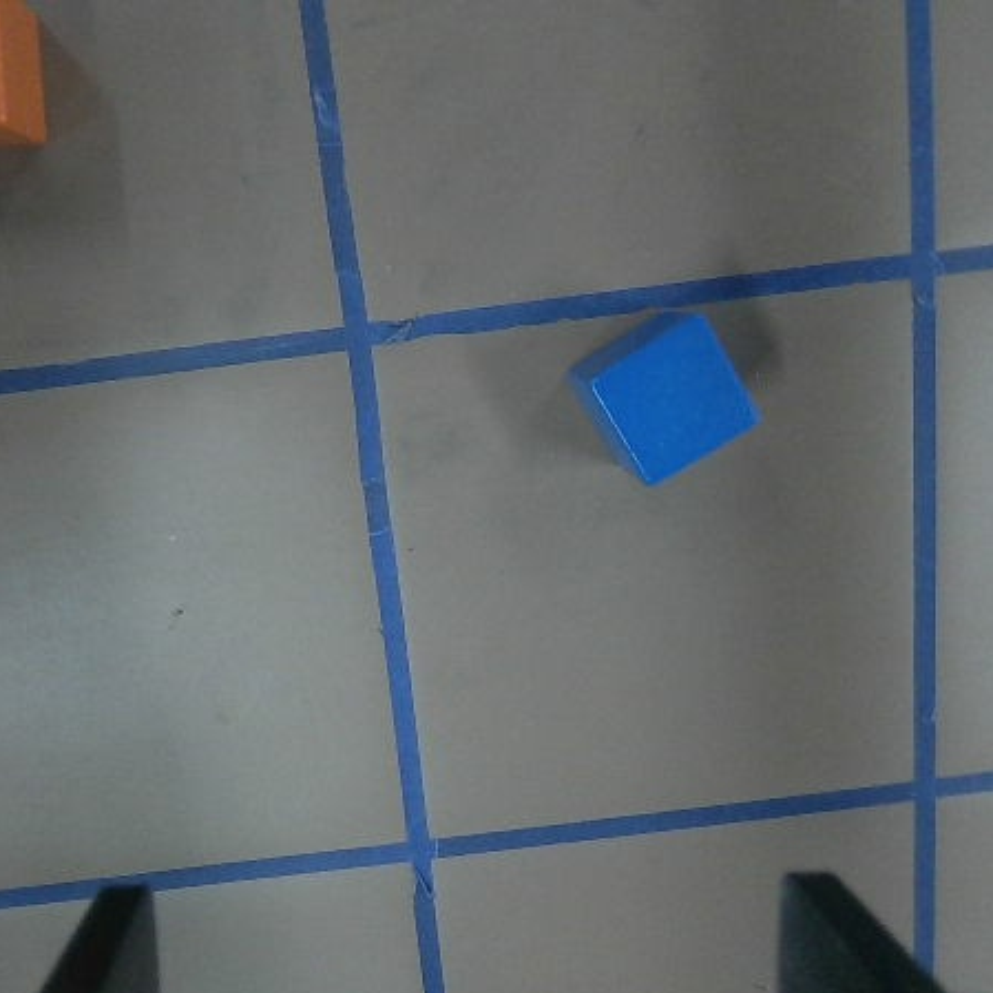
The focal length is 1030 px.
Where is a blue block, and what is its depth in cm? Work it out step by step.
Pixel: (662, 392)
Edges: (602, 433), (725, 359)
Size in pixels = sqrt((725 - 602)**2 + (433 - 359)**2) = 144 px
Actual size ~ 5.3 cm
Distance = focal length * actual size / size in pixels = 1030 * 5.3 / 144 = 37.9 cm
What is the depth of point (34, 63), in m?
0.398
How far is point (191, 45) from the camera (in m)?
0.406
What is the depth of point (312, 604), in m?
0.457
